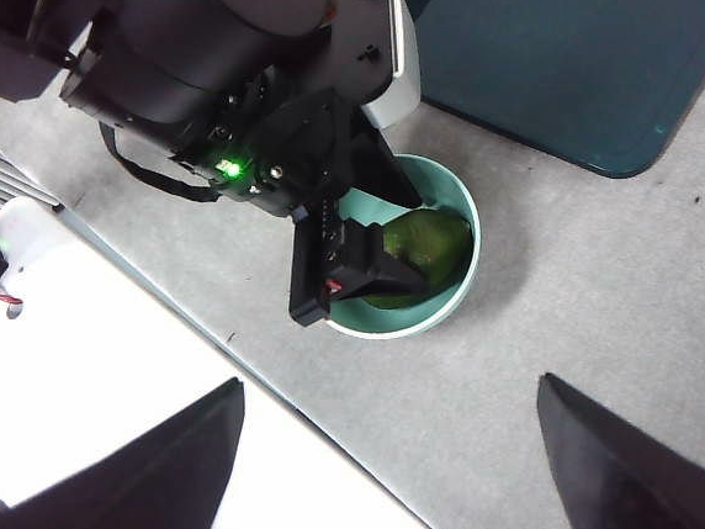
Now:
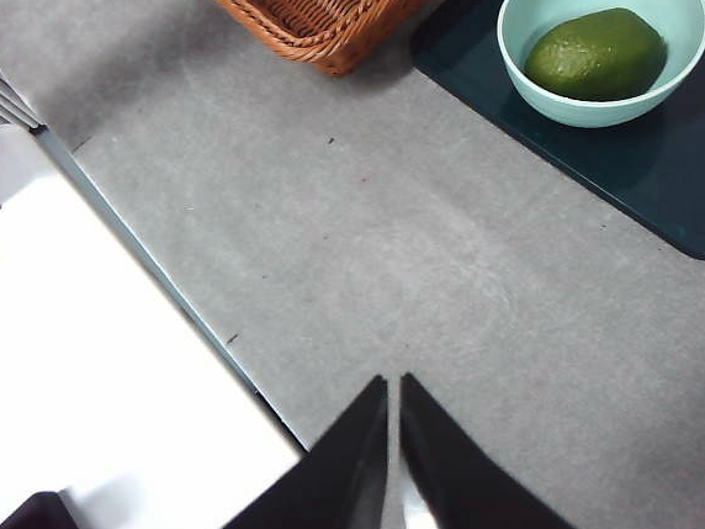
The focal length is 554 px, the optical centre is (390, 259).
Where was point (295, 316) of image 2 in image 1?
[280, 306]
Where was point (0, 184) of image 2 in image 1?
[19, 249]
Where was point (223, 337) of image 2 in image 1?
[223, 337]
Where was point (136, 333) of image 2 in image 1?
[151, 350]
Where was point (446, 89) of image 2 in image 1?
hidden
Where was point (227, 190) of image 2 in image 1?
[206, 211]
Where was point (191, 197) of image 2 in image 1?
[178, 225]
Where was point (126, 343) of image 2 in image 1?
[144, 360]
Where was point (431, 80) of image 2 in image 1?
hidden
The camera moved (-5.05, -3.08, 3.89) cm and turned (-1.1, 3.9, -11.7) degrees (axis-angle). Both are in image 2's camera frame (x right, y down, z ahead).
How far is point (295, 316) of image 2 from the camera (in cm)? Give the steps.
In image 1: (280, 306)
Lens distortion: small
With the camera's turn undone = (280, 306) rotated by (1.1, -3.9, 11.7) degrees = (234, 269)
Disparity in x = 234 - 295 = -61 px
Pixels from centre = 234 - 390 = -156 px
Depth = (focal length · move right - pixels from centre · move ahead) / disparity = (554 · (-5.05) - (-156) · 3.89) / (-61) = (-2797.7 - (-606.84)) / (-61) = -2190.86 / (-61) = 35.9 cm
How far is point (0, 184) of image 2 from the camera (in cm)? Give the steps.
In image 1: (19, 249)
Lens distortion: small
With the camera's turn undone = (19, 249) rotated by (1.1, -3.9, 11.7) degrees = (-27, 155)
Disparity in y = 155 - 184 = -29 px
Pixels from centre = 155 - 259 = -104 px
Depth = (focal length · move down - pixels from centre · move ahead) / disparity = (554 · (-3.08) - (-104) · 3.89) / (-29) = (-1706.32 - (-404.56)) / (-29) = -1301.76 / (-29) = 44.9 cm
